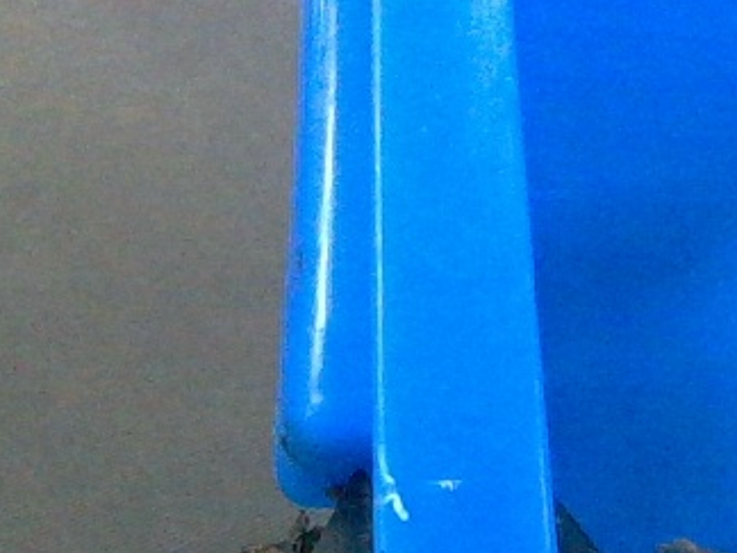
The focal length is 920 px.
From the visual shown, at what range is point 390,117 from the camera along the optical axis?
89 millimetres

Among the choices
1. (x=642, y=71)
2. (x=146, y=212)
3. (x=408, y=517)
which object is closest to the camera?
(x=408, y=517)

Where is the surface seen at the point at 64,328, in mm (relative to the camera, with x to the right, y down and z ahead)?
(-141, 25, 430)

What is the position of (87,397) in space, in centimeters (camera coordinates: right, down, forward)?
(-12.1, 5.2, 39.9)

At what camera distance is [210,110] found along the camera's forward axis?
1.976 ft

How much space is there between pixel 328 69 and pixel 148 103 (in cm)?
52.5

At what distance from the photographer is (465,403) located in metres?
0.077

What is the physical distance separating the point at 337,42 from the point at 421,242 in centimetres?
3.0

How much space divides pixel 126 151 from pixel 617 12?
13.86 inches

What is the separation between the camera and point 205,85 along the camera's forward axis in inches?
24.67

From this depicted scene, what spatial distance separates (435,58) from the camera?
9.2 cm

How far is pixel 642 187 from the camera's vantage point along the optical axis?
275mm

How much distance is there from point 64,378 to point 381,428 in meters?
0.357

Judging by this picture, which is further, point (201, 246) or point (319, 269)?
point (201, 246)

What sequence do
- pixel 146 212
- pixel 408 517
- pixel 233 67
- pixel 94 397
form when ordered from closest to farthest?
1. pixel 408 517
2. pixel 94 397
3. pixel 146 212
4. pixel 233 67

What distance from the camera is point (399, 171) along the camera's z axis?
86 millimetres

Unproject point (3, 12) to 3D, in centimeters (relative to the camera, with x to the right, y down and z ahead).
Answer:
(-26.8, -19.4, 68.3)

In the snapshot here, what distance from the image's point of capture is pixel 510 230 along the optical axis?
8.4 centimetres

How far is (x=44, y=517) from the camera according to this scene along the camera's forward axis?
351 mm

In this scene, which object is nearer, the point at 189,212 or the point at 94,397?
the point at 94,397

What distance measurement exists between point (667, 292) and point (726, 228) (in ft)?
0.100

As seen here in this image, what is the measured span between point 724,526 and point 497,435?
0.185 m
